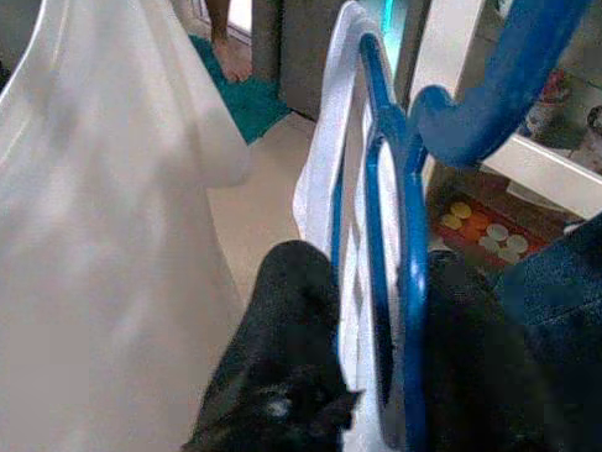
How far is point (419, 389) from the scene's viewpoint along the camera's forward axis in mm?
68

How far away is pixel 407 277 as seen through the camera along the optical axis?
0.073 m

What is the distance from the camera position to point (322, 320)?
2.91 inches

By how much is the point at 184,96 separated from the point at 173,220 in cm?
9.2

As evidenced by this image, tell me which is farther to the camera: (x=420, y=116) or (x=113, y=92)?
(x=113, y=92)

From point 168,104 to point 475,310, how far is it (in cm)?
32.7

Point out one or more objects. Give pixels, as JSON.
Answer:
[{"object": "blue hanger", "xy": [406, 214]}]

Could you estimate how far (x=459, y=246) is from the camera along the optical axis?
3.276 ft

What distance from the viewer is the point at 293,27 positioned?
3.750 feet

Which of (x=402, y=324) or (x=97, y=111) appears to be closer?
(x=402, y=324)

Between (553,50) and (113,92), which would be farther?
(113,92)

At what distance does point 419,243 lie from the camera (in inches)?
2.88

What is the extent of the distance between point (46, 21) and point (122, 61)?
58mm

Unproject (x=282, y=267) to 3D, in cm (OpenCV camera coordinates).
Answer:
(-0.3, 0.7, 8.9)

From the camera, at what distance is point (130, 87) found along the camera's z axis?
32.4 centimetres

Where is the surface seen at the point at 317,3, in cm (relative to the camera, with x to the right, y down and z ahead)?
(3.4, -46.7, 104.6)

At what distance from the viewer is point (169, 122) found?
14.32 inches

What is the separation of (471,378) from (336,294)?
3.0cm
